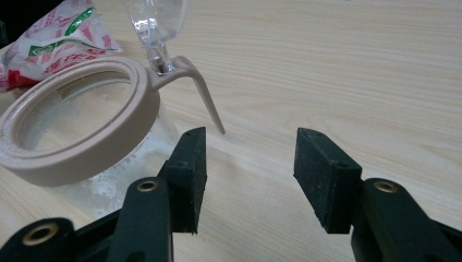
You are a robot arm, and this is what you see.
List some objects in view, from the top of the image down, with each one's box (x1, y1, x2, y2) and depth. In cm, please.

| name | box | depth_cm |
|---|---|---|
| pink white plastic bag | [0, 0, 122, 92] | 23.7 |
| clear jar with beige lid | [0, 57, 224, 218] | 10.1 |

